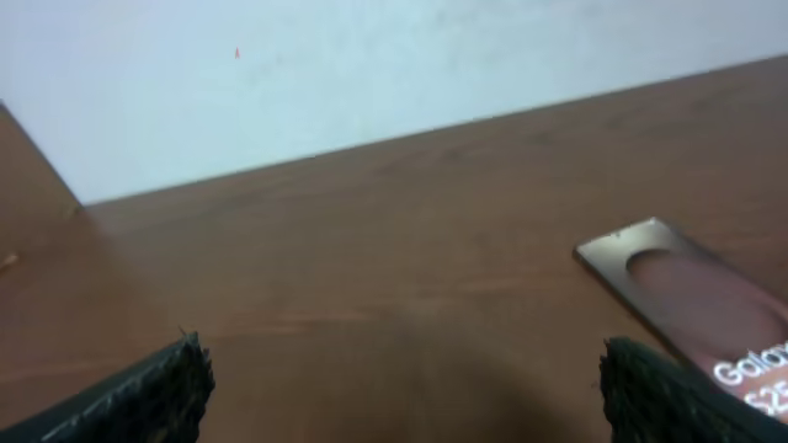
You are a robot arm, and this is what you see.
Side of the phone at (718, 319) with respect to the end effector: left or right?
Right
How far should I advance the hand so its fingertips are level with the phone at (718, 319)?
About 0.123m
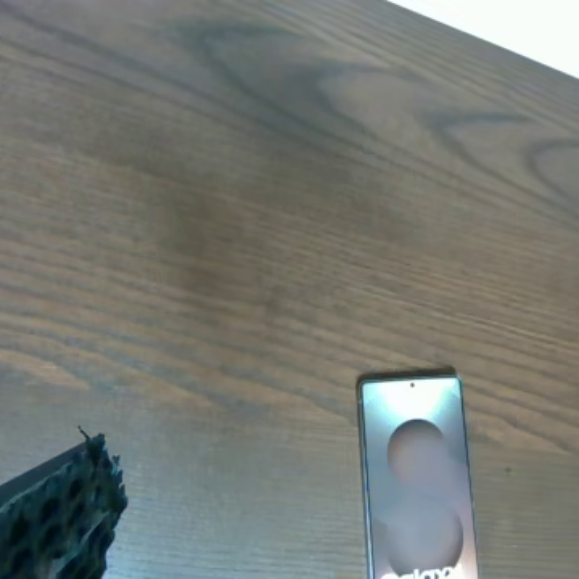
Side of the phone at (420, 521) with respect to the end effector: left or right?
Right
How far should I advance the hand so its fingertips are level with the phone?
About 0.173m
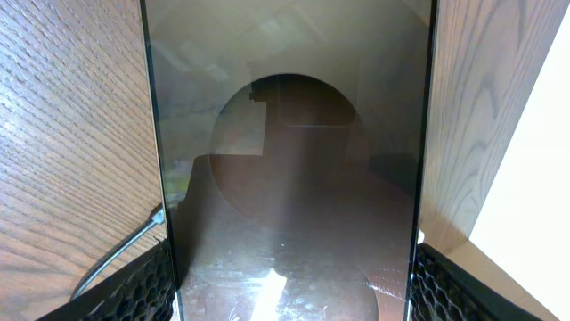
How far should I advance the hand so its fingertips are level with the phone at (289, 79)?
About 0.014m
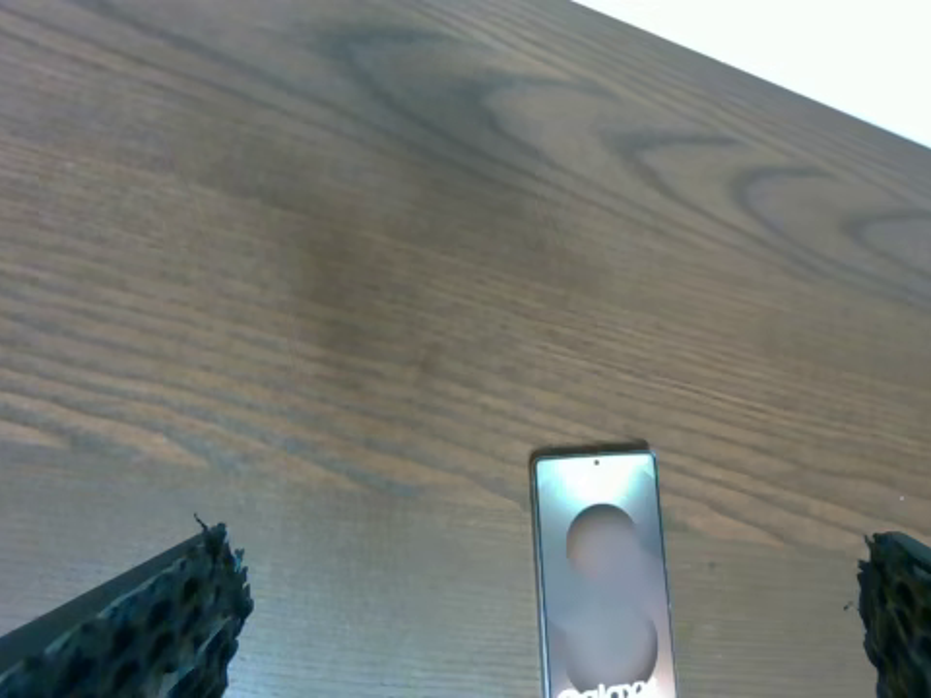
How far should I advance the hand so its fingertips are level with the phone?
About 0.188m
